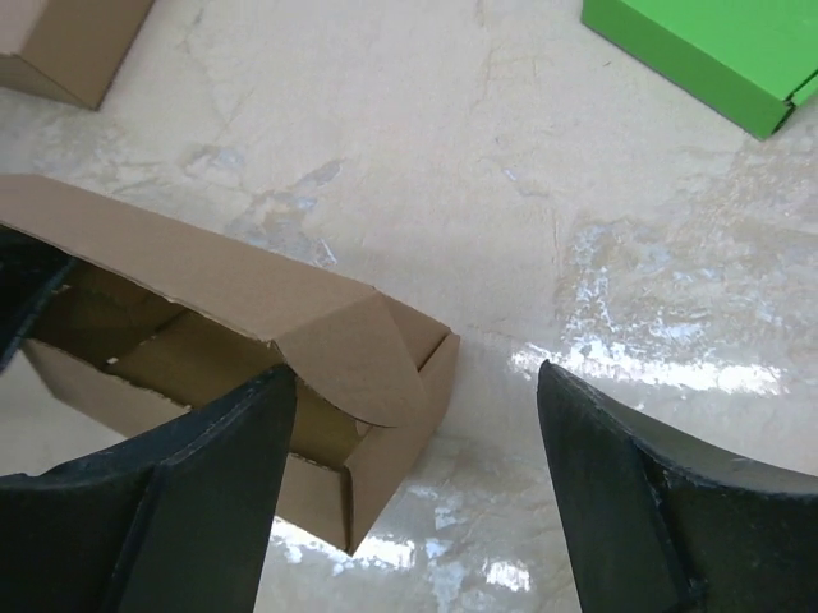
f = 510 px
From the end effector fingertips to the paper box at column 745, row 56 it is 0.225 meters.
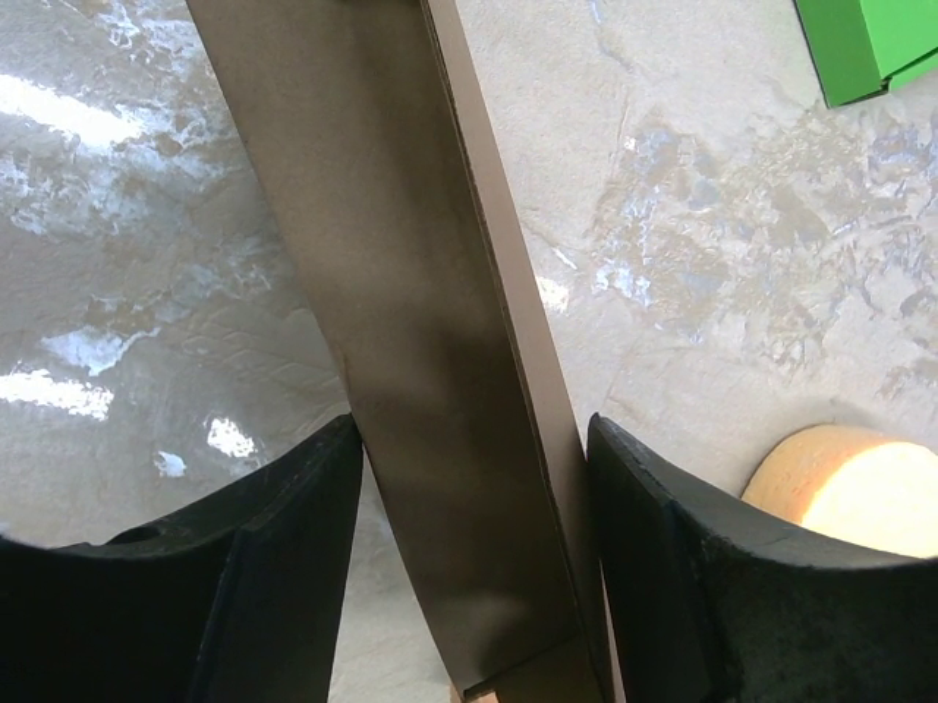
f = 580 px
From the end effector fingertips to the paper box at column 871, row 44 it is 0.242 meters.
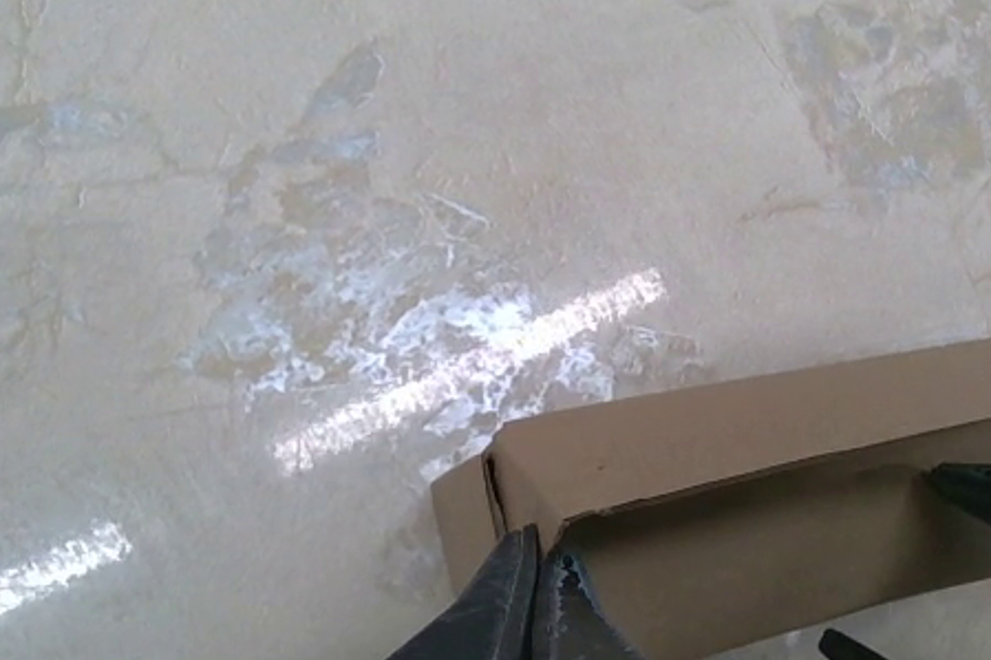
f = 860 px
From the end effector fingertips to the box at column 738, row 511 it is 0.055 meters.
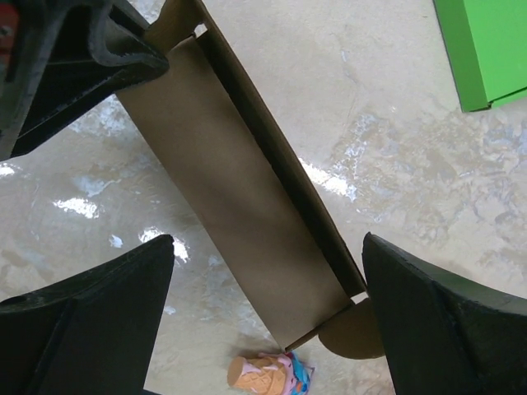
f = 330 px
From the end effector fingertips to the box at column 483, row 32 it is 0.262 meters.
